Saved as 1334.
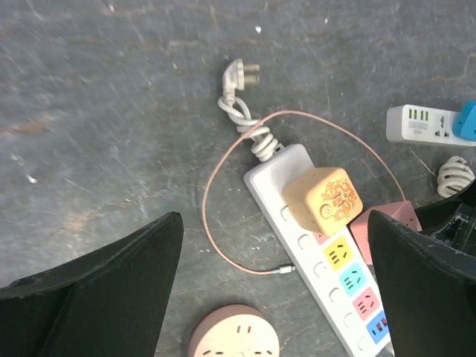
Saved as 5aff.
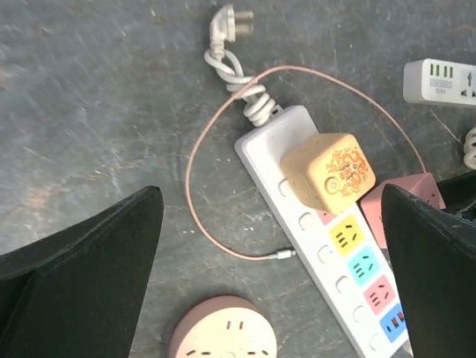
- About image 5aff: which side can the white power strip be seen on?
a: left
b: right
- b
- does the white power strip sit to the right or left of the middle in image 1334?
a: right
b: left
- a
